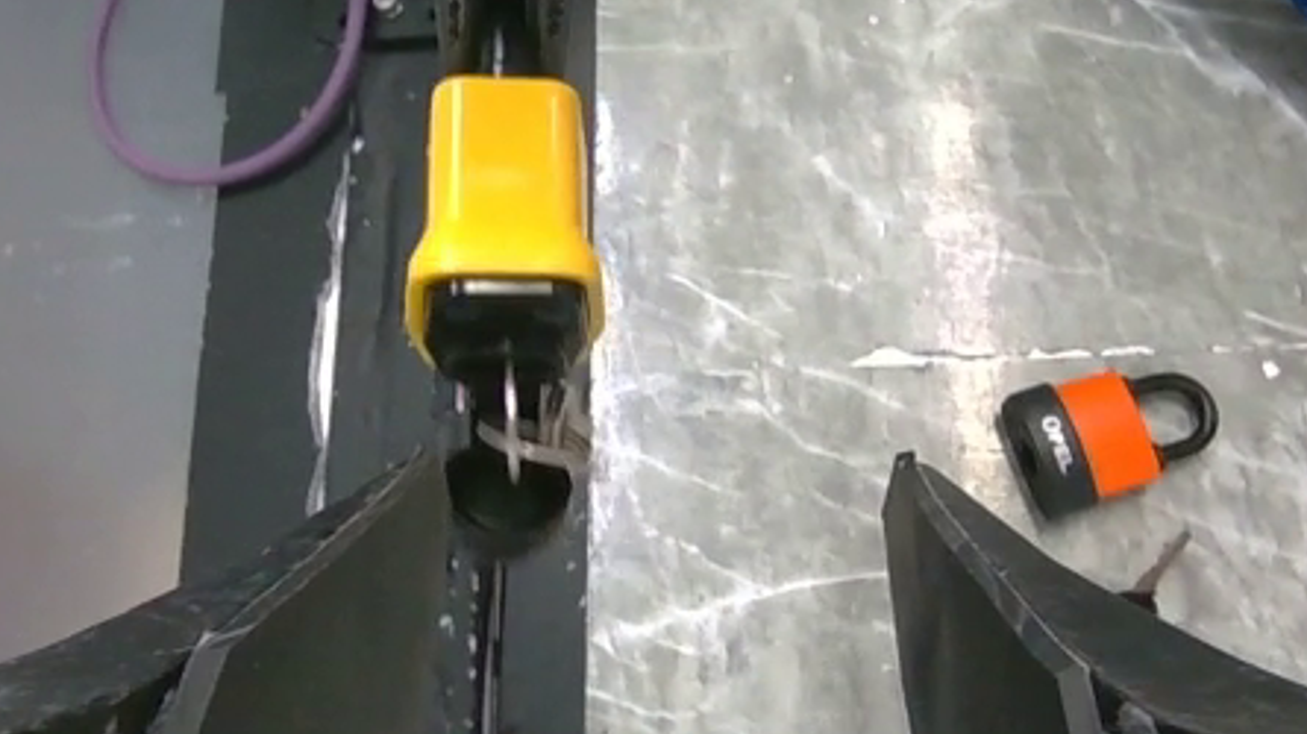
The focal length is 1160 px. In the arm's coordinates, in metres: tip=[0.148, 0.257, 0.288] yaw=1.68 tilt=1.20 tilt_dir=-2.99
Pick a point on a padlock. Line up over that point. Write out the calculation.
Padlock: pixel (1076, 435)
Where the gripper would land: (766, 650)
Error right in the image ≈ 0.109 m
Error up in the image ≈ 0.071 m
Image right, in the arm's axes = (cos(yaw), sin(yaw)) = (cos(1.68), sin(1.68)) = (-0.109, 0.994)
Image up, in the arm's axes = (-sin(yaw), cos(yaw)) = (-0.994, -0.109)
Move = error right × image right + error up × image up = 0.109 × (-0.109, 0.994) + 0.071 × (-0.994, -0.109) = (-0.082, 0.101) m
Target = tip + move = (0.148, 0.257) + (-0.082, 0.101) = (0.066, 0.358) m
Distance to move = √((-0.082)² + 0.101²) = 0.130 m
Lined up to begin with (within 0.02 m)? 0.130 ≥ 0.02, so no
